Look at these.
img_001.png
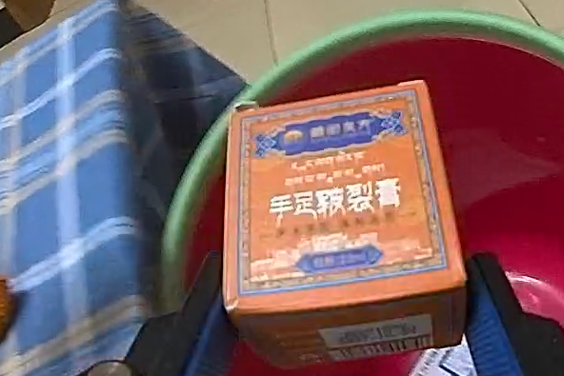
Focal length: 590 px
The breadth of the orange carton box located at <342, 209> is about 4.4 cm.
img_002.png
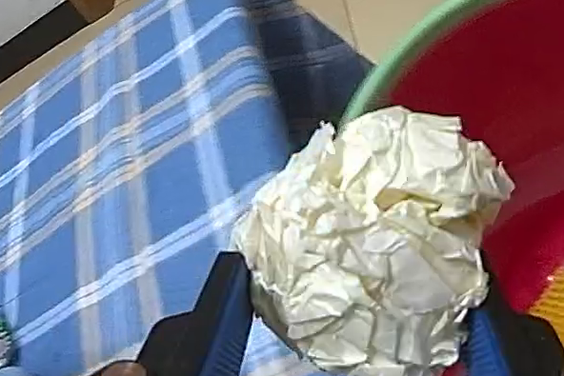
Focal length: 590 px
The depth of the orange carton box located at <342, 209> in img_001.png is 10.9 cm.
